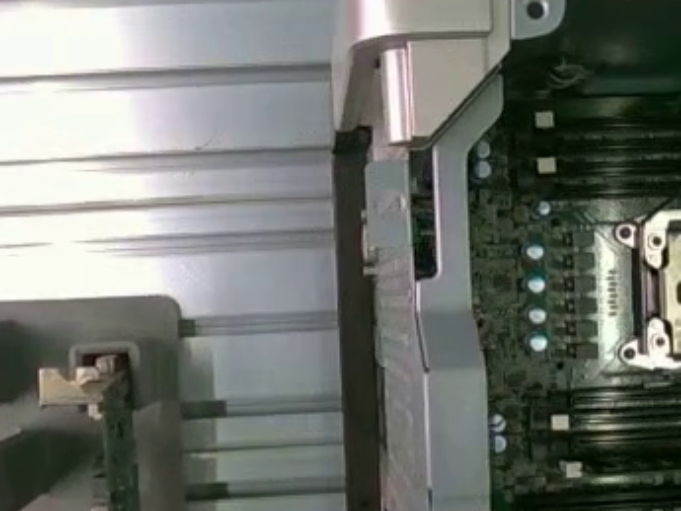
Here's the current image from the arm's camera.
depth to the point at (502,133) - 36.4cm
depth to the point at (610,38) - 27.4cm
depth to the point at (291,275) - 37.5cm
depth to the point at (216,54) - 38.0cm
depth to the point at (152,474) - 36.2cm
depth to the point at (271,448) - 37.0cm
